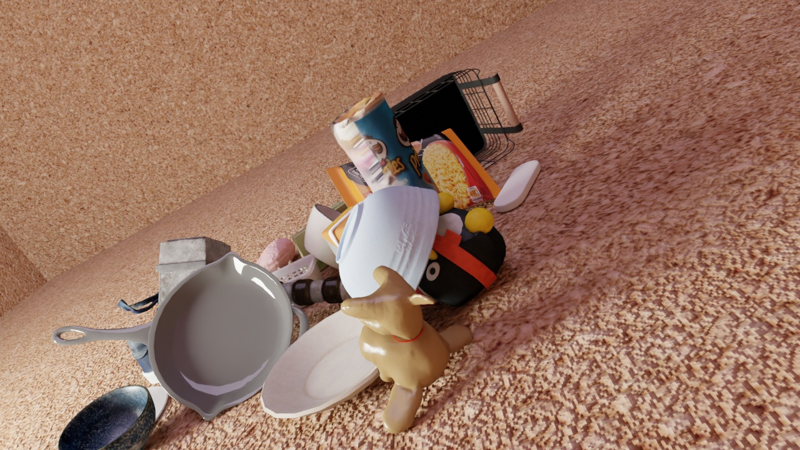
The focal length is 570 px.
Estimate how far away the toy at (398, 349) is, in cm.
52.0
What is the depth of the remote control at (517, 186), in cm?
83.8
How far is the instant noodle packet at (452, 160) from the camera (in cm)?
85.9
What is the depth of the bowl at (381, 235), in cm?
61.3
